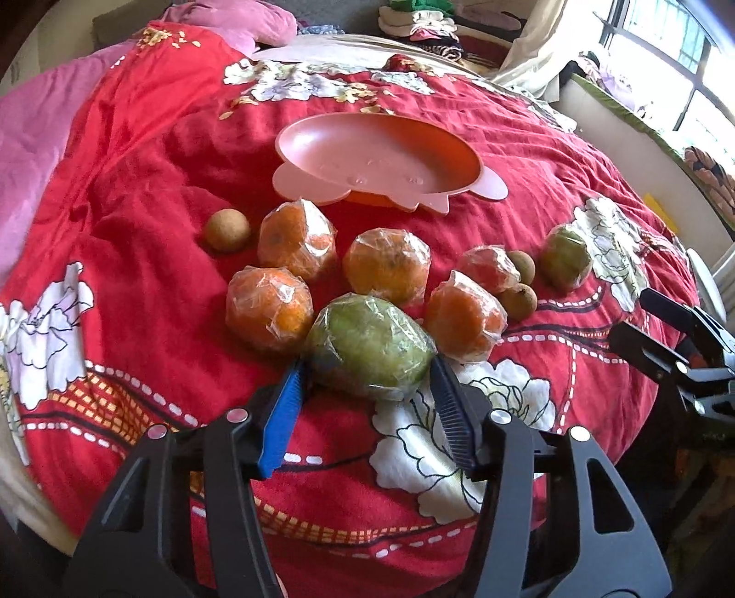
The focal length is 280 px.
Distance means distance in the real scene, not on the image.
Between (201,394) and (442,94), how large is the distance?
1.640 feet

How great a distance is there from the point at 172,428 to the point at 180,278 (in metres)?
0.073

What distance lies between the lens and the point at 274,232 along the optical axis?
12.6cm

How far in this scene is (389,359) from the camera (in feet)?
0.323

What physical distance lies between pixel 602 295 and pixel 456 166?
162 mm

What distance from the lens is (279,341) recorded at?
0.350ft

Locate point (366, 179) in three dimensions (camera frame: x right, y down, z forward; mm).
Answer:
(0, -84, 196)

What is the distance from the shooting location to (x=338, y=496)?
8.9cm

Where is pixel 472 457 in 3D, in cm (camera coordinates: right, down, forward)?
(2.8, 4.4, 6.3)

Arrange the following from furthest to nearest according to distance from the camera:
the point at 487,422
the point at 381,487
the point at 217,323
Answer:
the point at 217,323, the point at 381,487, the point at 487,422

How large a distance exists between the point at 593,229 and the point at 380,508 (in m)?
0.285

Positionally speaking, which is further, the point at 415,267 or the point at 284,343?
the point at 415,267

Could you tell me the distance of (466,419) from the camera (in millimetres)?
75

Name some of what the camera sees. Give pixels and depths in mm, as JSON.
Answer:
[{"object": "orange-pink bowl", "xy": [330, 142], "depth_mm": 204}, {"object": "red flowered bedspread", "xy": [138, 184], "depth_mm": 168}]

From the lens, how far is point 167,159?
0.191 metres

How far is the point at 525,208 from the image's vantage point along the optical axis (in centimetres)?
20.1

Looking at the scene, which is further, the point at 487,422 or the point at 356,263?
the point at 356,263

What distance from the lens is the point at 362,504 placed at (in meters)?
0.089
